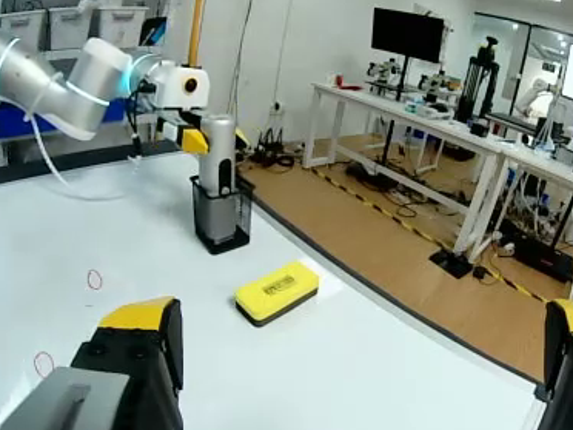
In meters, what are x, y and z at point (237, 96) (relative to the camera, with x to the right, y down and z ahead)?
(-0.457, -1.009, 2.697)

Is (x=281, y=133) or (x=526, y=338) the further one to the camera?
(x=281, y=133)

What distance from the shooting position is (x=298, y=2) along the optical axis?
8.325 ft

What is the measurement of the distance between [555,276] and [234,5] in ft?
10.34

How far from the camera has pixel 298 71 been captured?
115.61 inches

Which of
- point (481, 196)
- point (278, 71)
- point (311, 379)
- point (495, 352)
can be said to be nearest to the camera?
point (311, 379)

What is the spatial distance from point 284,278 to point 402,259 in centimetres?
154.9

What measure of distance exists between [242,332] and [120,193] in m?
0.40

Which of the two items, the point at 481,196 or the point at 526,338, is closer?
the point at 526,338

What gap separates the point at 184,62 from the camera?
2250 mm

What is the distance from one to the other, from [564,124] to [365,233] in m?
2.12

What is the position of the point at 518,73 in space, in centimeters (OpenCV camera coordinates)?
(381.1, -232.0, 401.8)

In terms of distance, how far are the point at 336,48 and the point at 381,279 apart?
2.52m

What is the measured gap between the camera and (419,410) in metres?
0.27

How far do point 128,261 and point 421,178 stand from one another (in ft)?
9.72

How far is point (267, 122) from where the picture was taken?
9.902 feet

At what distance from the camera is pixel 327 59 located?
10.031 feet

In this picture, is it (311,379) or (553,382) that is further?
(311,379)

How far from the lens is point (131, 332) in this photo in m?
0.08

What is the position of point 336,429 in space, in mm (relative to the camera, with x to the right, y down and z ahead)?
(33, 208, 262)

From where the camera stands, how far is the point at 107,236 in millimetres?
476

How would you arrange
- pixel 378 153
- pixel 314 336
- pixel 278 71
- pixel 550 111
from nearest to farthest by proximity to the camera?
pixel 314 336, pixel 550 111, pixel 278 71, pixel 378 153

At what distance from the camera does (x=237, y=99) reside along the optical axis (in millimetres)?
2713
